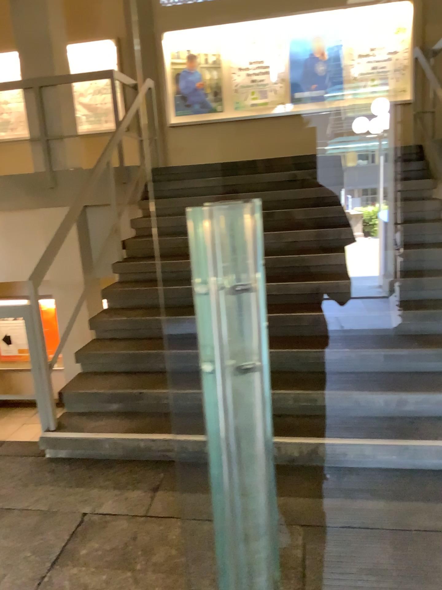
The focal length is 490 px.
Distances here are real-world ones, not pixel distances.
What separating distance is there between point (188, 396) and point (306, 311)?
5.02 ft

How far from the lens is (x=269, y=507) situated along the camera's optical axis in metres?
0.84

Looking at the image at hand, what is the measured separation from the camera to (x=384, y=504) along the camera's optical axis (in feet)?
7.73

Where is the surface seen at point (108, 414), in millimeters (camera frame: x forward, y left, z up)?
(3174, 727, -821)

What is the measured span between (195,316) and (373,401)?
2.02 m

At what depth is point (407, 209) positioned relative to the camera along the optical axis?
4242 mm

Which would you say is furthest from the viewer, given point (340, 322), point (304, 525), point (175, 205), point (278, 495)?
point (175, 205)

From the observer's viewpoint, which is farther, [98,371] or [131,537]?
[98,371]

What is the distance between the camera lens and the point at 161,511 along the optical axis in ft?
7.90

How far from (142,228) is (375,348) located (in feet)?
7.89

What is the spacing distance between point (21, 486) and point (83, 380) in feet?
2.63

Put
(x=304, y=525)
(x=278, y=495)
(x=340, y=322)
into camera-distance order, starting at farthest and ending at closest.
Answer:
1. (x=340, y=322)
2. (x=278, y=495)
3. (x=304, y=525)

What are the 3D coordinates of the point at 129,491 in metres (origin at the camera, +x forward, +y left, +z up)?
(2.61, 0.49, -1.08)

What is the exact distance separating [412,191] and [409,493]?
2899mm

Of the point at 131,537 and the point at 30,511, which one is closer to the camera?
the point at 131,537

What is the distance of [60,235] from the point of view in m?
3.14

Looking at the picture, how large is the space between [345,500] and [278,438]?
0.50 m

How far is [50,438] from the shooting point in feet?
9.48

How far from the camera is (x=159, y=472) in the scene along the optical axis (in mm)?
2756

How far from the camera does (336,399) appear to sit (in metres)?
2.91

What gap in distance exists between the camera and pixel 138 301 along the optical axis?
3.83m

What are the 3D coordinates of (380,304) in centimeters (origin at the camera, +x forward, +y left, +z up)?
(346, -113, -11)

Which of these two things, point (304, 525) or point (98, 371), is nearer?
point (304, 525)
